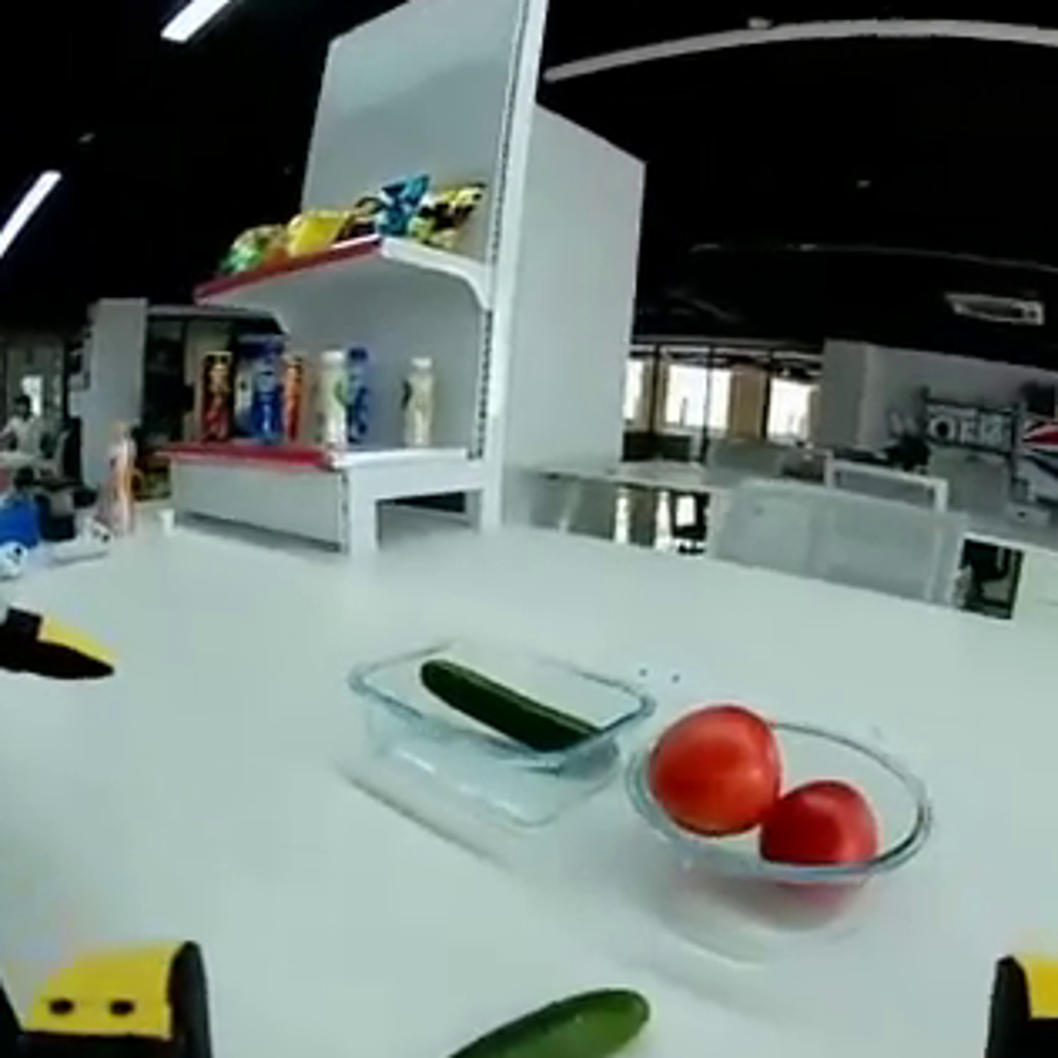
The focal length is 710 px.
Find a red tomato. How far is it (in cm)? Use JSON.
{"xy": [714, 761], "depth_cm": 35.3}
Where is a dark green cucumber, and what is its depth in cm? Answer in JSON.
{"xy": [483, 701], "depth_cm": 51.2}
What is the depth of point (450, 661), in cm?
54.1
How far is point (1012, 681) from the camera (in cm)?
74.0
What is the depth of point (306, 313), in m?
1.45
